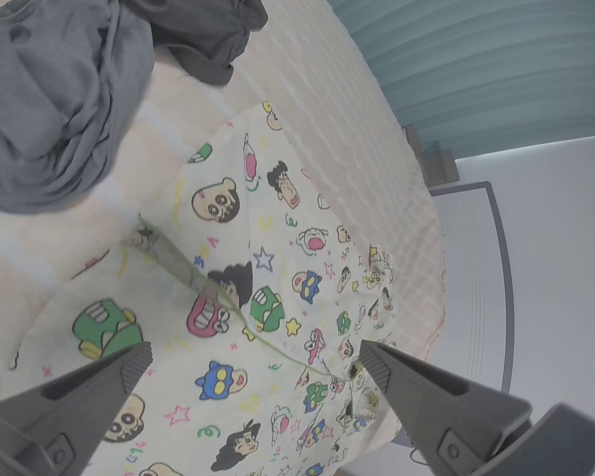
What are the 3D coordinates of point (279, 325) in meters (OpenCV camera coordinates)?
(-0.019, 0.097, 0.235)

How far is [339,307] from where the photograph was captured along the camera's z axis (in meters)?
0.345

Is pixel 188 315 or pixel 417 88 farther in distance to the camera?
pixel 417 88

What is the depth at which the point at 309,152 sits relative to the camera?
13.23 inches

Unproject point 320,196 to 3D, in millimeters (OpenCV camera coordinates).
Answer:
(33, -59, 319)

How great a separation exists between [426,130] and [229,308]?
71.37 inches

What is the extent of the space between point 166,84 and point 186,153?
0.255ft

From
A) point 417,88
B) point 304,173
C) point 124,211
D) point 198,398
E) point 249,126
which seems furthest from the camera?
point 417,88

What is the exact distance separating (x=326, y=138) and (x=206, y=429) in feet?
1.487

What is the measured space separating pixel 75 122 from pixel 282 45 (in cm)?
39.8

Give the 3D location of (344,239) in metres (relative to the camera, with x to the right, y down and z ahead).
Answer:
(0.077, 0.002, 0.363)

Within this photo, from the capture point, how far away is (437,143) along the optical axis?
148.6 centimetres

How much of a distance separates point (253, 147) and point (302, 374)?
28.5 cm

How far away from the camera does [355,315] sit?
1.276 feet

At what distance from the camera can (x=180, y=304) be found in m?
0.152

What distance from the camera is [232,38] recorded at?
0.160m

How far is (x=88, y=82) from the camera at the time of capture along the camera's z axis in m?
0.070

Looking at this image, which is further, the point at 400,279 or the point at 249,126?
the point at 400,279

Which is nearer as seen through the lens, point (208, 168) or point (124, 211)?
point (124, 211)

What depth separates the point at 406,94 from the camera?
124.4cm

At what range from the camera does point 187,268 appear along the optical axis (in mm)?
162

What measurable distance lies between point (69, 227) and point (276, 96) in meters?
0.306

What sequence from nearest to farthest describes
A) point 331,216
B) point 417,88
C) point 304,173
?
point 304,173, point 331,216, point 417,88
